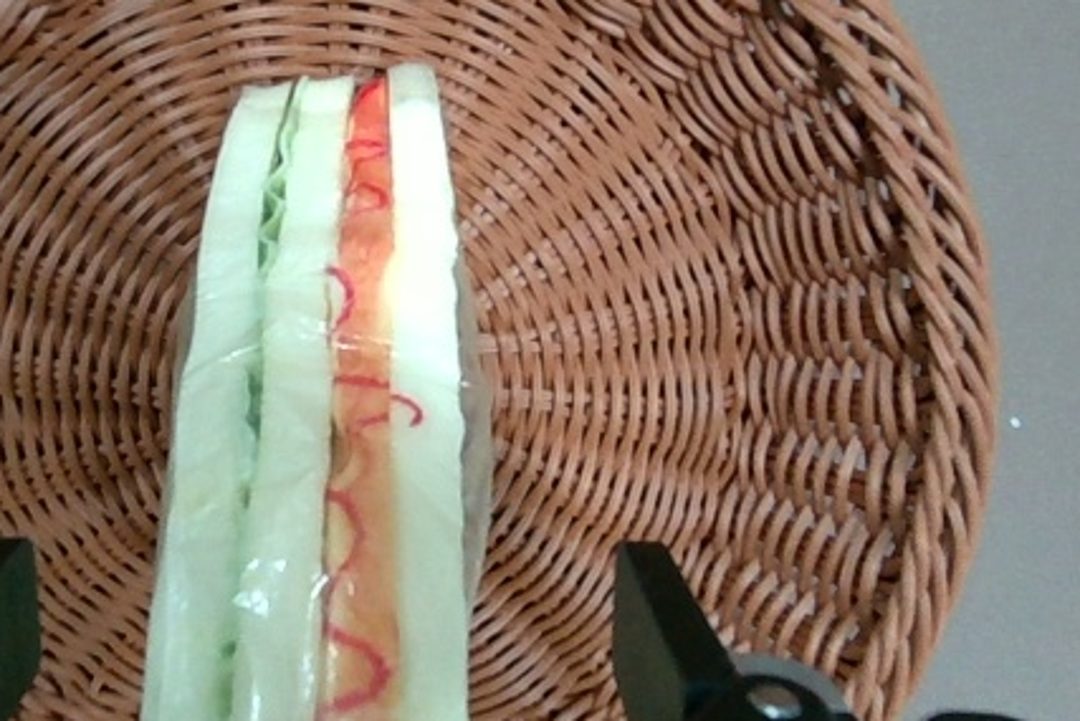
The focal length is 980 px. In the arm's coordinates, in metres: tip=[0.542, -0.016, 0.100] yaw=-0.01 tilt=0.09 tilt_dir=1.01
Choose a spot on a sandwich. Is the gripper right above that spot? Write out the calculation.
Sandwich: pixel (360, 481)
Where the gripper would land: (333, 554)
Gap right in the image ~ 0.005 m
Gap up in the image ~ 0.014 m
Image right, in the arm's axes = (cos(yaw), sin(yaw)) = (cos(-0.01), sin(-0.01)) = (1.000, -0.010)
Image up, in the arm's axes = (-sin(yaw), cos(yaw)) = (0.010, 1.000)
Move = gap right * image right + gap up * image up = 0.005 * (1.000, -0.010) + 0.014 * (0.010, 1.000) = (0.005, 0.014) m
Target = tip + move = (0.542, -0.016) + (0.005, 0.014) = (0.547, -0.002) m
Length of the move = sqrt(0.005**2 + 0.014**2) = 0.015 m
Lined up (within 0.02 m)? 0.015 < 0.02, so yes
